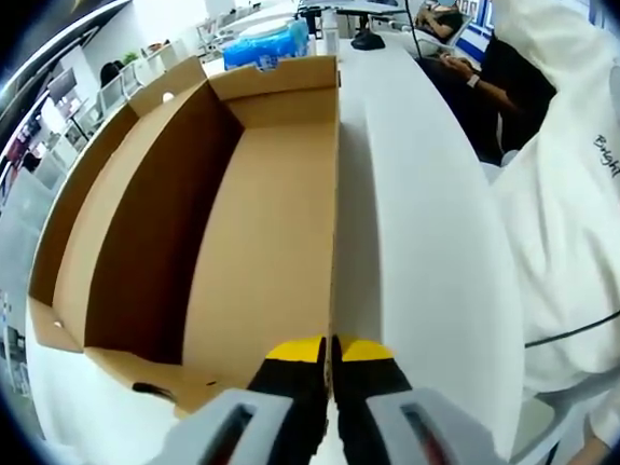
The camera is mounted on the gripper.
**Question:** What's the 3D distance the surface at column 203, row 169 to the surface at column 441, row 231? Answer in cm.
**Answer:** About 24.5 cm

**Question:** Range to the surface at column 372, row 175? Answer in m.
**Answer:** About 0.217 m

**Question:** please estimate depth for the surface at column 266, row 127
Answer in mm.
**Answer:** About 270 mm

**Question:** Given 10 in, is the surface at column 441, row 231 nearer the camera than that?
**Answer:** Yes

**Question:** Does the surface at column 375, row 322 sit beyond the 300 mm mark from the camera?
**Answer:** No

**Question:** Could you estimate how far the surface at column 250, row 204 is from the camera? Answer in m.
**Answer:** About 0.214 m

